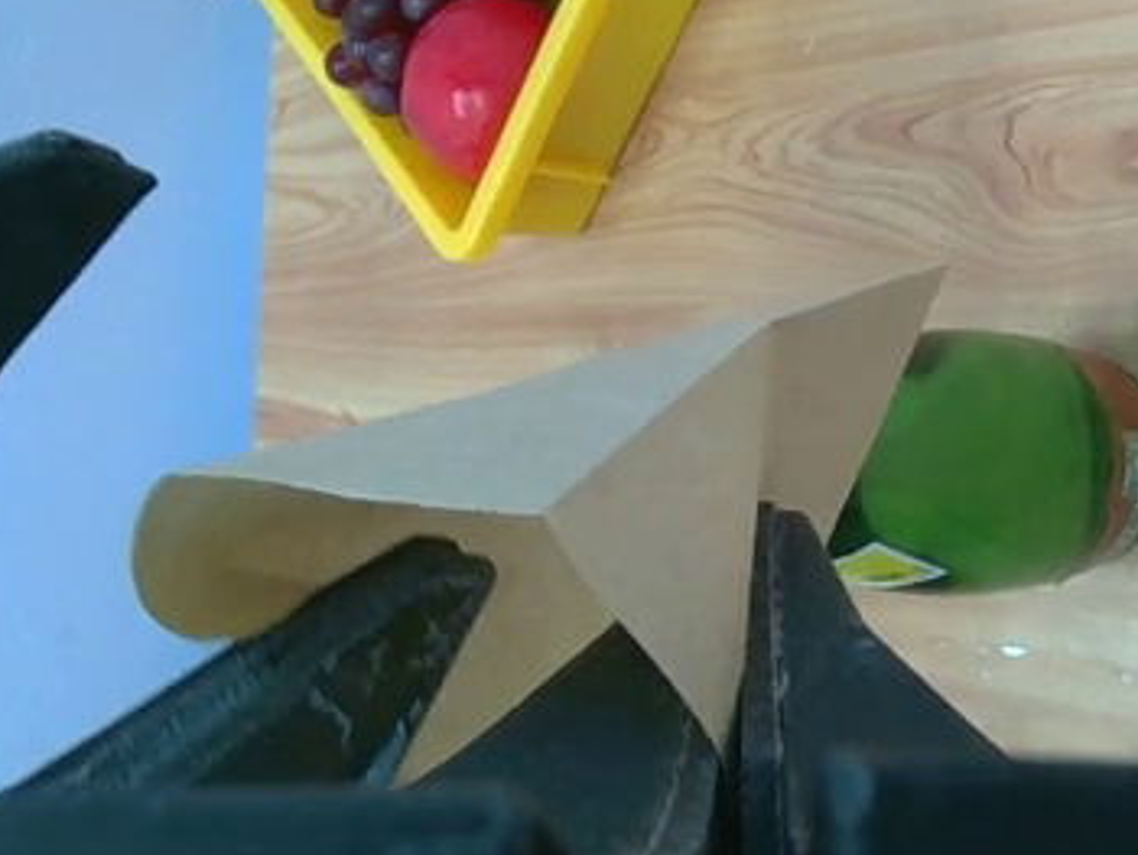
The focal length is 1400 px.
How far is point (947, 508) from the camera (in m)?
0.320
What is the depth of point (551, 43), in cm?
49.9
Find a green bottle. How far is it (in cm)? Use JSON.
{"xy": [1012, 489], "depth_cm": 33.1}
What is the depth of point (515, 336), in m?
0.614
